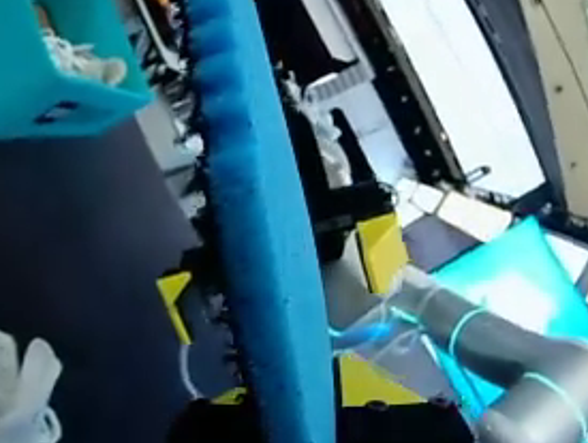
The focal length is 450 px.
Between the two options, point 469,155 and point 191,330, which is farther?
point 469,155

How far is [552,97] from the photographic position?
198.89 inches

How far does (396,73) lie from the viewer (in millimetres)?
6691

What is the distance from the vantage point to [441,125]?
6.41 meters

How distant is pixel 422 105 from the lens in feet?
21.58

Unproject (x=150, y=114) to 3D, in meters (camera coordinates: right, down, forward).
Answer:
(-0.876, -0.632, 2.597)

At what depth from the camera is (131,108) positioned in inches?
29.25

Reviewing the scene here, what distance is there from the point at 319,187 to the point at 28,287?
366 millimetres

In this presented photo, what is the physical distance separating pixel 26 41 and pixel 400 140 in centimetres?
692.7

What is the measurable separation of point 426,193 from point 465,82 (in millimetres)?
1822

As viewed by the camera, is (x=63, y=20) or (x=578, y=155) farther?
(x=578, y=155)

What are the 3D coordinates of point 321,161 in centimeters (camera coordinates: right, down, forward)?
(1.8, -3.8, 28.8)

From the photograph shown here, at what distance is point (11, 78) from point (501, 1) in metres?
6.29

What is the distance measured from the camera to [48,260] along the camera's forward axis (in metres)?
0.50

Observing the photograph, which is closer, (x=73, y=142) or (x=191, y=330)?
(x=191, y=330)

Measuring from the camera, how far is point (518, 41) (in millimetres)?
5276

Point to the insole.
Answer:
[264, 195]

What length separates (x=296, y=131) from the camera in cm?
28.3
